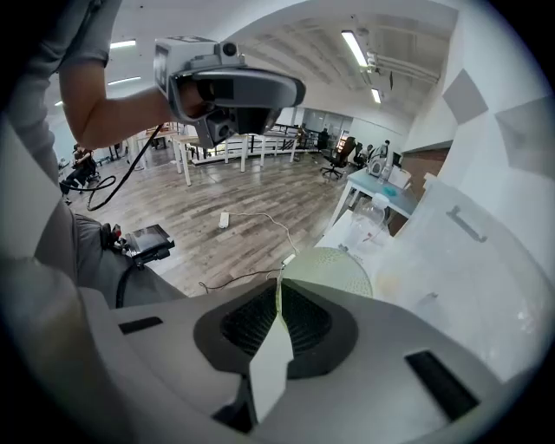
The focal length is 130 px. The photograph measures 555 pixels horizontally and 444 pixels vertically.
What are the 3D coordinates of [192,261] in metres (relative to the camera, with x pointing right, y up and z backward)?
(-0.856, -0.403, -1.092)

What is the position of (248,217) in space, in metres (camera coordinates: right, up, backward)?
(-0.427, 0.032, -1.690)

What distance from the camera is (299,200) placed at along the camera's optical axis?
2212 millimetres

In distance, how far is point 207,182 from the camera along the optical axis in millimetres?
2206

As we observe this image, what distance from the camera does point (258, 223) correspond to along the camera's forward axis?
1636 mm

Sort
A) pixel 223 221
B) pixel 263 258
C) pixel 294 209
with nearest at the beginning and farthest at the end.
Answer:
pixel 263 258, pixel 223 221, pixel 294 209

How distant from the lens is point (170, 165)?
261.3cm

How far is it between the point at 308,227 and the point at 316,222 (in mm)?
195

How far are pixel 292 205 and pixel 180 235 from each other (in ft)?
5.192

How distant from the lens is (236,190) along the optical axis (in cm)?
214.0

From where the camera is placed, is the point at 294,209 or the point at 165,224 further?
the point at 294,209

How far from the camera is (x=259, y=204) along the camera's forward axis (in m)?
1.953

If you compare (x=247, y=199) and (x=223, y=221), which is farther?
(x=247, y=199)

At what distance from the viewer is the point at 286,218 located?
70.73 inches

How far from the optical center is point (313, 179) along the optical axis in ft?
10.125

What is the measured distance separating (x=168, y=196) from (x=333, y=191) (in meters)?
3.173

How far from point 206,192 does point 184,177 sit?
0.859 metres

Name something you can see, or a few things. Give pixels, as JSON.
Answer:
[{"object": "basket", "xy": [468, 252]}, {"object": "pale green cup", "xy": [334, 269]}]
